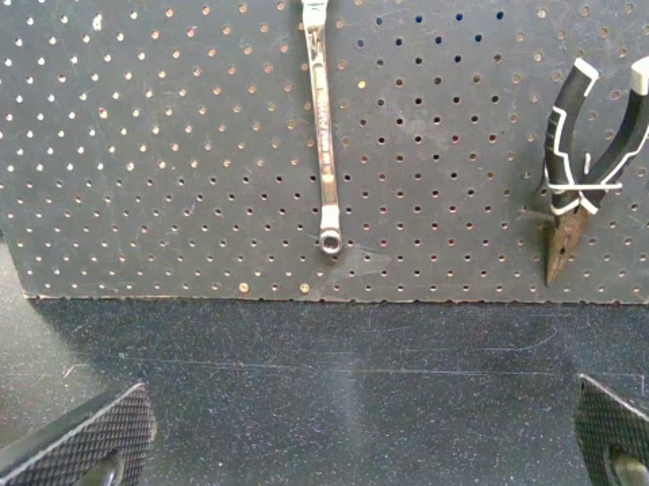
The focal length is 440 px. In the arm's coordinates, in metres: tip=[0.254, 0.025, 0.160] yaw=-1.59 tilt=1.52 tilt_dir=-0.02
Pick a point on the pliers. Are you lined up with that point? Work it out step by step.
Pliers: at (579, 180)
Going straight down, the gripper lands: below the image
Gap right in the image ≈ 0.145 m
Gap up in the image ≈ 0.237 m
Image right, in the arm's axes = (cos(yaw), sin(yaw)) = (cos(-1.59), sin(-1.59)) = (-0.019, -1.000)
Image up, in the arm's axes = (-sin(yaw), cos(yaw)) = (1.000, -0.019)
Move = gap right × image right + gap up × image up = 0.145 × (-0.019, -1.000) + 0.237 × (1.000, -0.019) = (0.234, -0.150) m
New position = tip + move = (0.254, 0.025) + (0.234, -0.150) = (0.488, -0.125) m
Distance to move = √(0.234² + (-0.150)²) = 0.278 m
Lined up (within 0.02 m)? 0.278 ≥ 0.02, so no
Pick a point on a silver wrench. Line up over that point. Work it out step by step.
Silver wrench: at (321, 96)
Going straight down, the gripper lands: below the image
Gap right in the image ≈ -0.037 m
Gap up in the image ≈ 0.241 m
Image right, in the arm's axes = (cos(yaw), sin(yaw)) = (cos(-1.59), sin(-1.59)) = (-0.019, -1.000)
Image up, in the arm's axes = (-sin(yaw), cos(yaw)) = (1.000, -0.019)
Move = gap right × image right + gap up × image up = -0.037 × (-0.019, -1.000) + 0.241 × (1.000, -0.019) = (0.242, 0.032) m
New position = tip + move = (0.254, 0.025) + (0.242, 0.032) = (0.496, 0.057) m
Distance to move = √(0.242² + 0.032²) = 0.244 m
Lined up already (within 0.02 m)? 0.244 ≥ 0.02, so no
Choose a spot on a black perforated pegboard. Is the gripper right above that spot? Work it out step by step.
Black perforated pegboard: at (134, 100)
Going straight down, the gripper lands: below the image
Gap right in the image ≈ -0.178 m
Gap up in the image ≈ 0.256 m
Image right, in the arm's axes = (cos(yaw), sin(yaw)) = (cos(-1.59), sin(-1.59)) = (-0.019, -1.000)
Image up, in the arm's axes = (-sin(yaw), cos(yaw)) = (1.000, -0.019)
Move = gap right × image right + gap up × image up = -0.178 × (-0.019, -1.000) + 0.256 × (1.000, -0.019) = (0.259, 0.173) m
New position = tip + move = (0.254, 0.025) + (0.259, 0.173) = (0.513, 0.198) m
Distance to move = √(0.259² + 0.173²) = 0.311 m
Lined up (within 0.02 m)? 0.311 ≥ 0.02, so no
